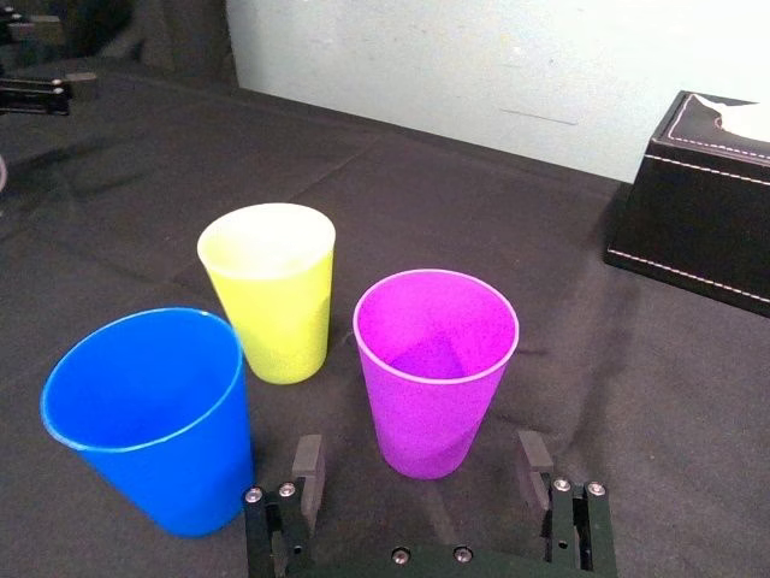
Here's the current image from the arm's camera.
**Judging by the image, how wide do you think the yellow-green cup at (271, 289) is?
A) 5.4cm
B) 2.6cm
C) 0.6cm
D) 1.3cm**
A

**The yellow-green cup at (271, 289) length?
A) 2.8cm
B) 17.9cm
C) 5.1cm
D) 9.6cm**
D

**Tell me if the blue cup at (149, 416) would slide into a 13cm opening without touching the sides.
A) No
B) Yes**
B

**Estimate depth: the purple cup at (434, 361).
A) 6.3cm
B) 12.2cm
C) 23.7cm
D) 45.9cm**
C

